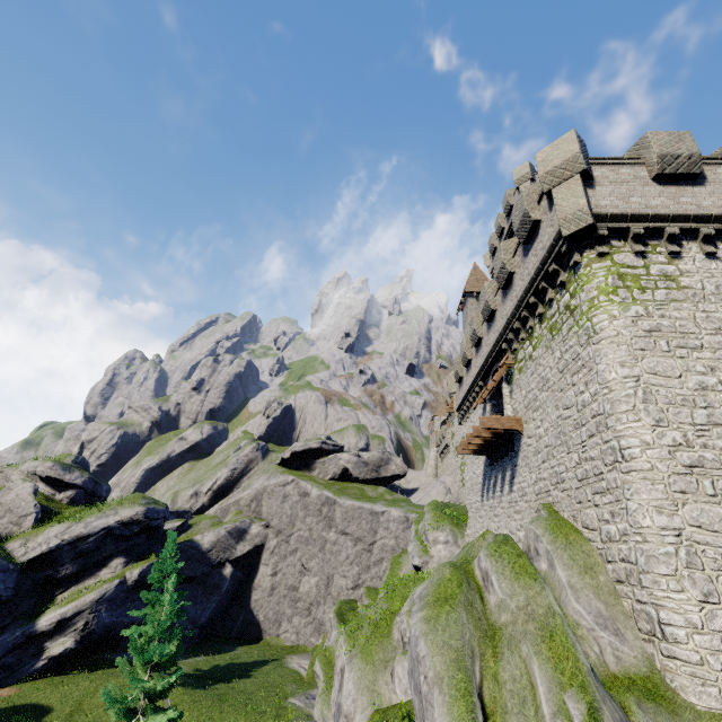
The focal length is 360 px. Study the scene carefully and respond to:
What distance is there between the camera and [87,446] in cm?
6744

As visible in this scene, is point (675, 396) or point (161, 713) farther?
point (161, 713)

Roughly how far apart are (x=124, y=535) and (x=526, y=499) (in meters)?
35.7

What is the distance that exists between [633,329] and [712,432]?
303 centimetres

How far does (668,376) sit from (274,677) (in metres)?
38.2

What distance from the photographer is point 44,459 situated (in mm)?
40656

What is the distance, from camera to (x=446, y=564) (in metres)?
10.4

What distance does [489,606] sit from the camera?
8.85m

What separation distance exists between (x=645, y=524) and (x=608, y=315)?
216 inches

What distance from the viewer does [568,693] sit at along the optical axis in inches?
250

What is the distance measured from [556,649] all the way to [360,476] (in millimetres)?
45988

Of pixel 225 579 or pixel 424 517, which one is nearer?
pixel 424 517

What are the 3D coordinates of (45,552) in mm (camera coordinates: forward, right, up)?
(30109, -26299, -15949)

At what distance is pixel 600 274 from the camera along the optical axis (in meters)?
11.0

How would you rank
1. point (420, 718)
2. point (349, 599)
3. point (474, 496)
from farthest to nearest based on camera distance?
point (349, 599) → point (474, 496) → point (420, 718)

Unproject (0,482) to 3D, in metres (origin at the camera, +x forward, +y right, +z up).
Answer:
(38.50, -38.44, -12.93)

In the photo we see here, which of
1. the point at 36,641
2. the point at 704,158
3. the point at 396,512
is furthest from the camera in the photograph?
the point at 396,512

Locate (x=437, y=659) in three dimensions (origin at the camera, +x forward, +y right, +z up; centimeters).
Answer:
(741, 156, -612)

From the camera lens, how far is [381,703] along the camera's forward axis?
15.9 metres

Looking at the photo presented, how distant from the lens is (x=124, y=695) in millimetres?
17734

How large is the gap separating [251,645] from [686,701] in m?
43.8

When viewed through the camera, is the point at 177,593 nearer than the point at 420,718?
No

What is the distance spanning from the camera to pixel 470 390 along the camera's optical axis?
81.8ft
